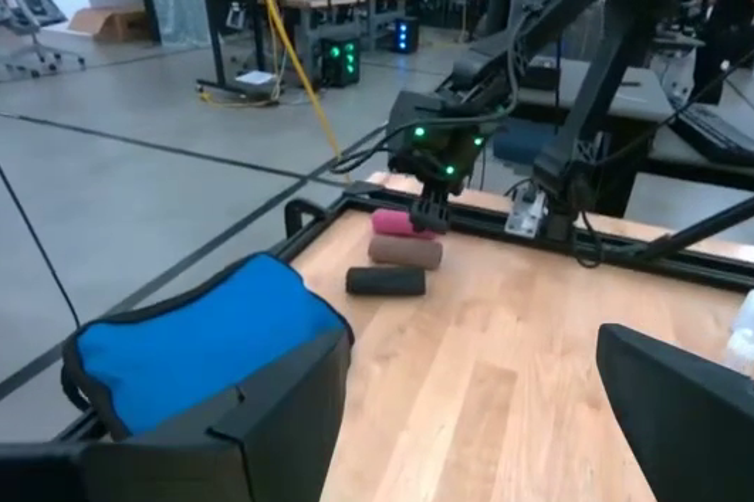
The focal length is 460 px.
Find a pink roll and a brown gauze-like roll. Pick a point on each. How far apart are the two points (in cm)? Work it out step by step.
Pink roll: at (392, 224), depth ≈ 72.2 cm
Brown gauze-like roll: at (411, 253), depth ≈ 67.8 cm
Gap in the image plane ≈ 5.5 cm
Depth gap = 72.2 − 67.8 = 4.4 cm
Distance = √(gap in the image plane² + depth gap²) = √(5.5² + 4.4²) = 7.0 cm
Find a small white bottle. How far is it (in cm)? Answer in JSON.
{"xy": [746, 346], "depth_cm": 51.4}
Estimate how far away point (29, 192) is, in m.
2.571
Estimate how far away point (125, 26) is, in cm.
550.2
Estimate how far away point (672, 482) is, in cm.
8.0
